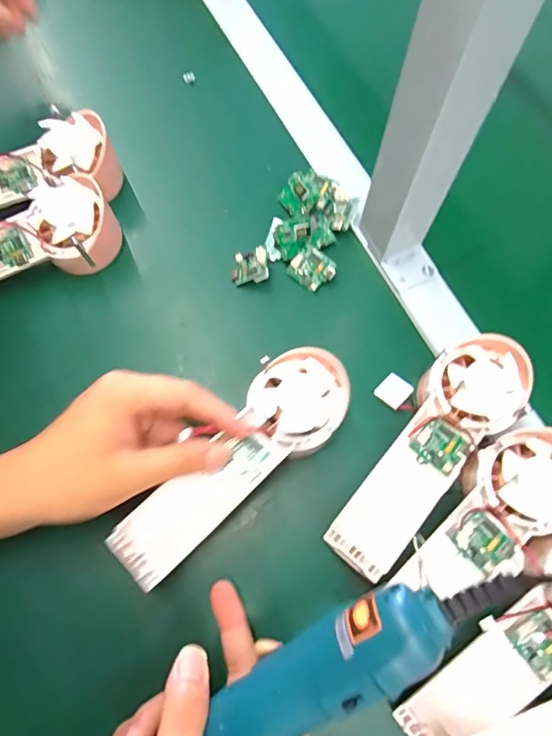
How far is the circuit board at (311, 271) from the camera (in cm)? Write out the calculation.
Edges: (297, 253), (329, 282)
Real size ≈ 3.5 cm
Size in the image = √((329 - 297)² + (282 - 253)²) = 43 px
Focal length ≈ 480 px
Distance = focal length × real size / size in the image = 480 × 3.5 / 43 = 39.1 cm
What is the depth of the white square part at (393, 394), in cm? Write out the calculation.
Edges: (378, 385), (409, 409)
Real size ≈ 2.9 cm
Size in the image = √((409 - 378)² + (409 - 385)²) = 39 px
Distance = focal length × real size / size in the image = 480 × 2.9 / 39 = 35.7 cm
